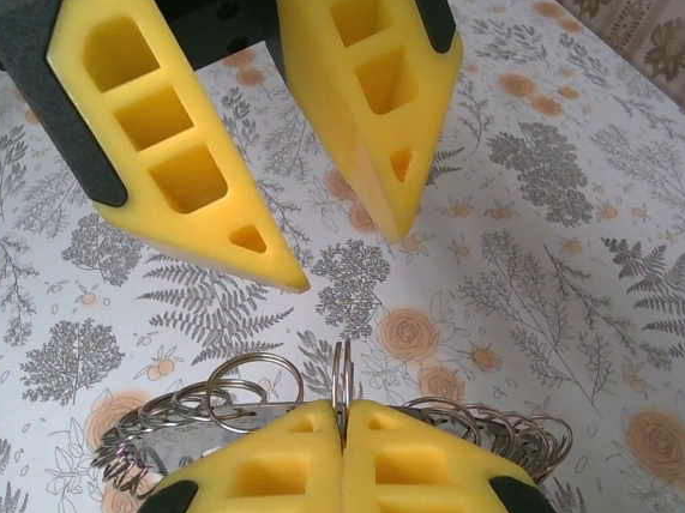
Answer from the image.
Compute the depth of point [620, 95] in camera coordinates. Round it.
approximately 51 centimetres
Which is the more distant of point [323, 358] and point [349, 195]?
point [349, 195]
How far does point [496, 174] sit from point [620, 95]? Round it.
approximately 21 centimetres
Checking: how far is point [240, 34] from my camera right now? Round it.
approximately 13 centimetres
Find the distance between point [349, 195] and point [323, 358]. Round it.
approximately 15 centimetres
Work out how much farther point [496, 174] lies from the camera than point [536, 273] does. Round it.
approximately 6 centimetres
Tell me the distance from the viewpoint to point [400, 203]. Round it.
approximately 9 centimetres
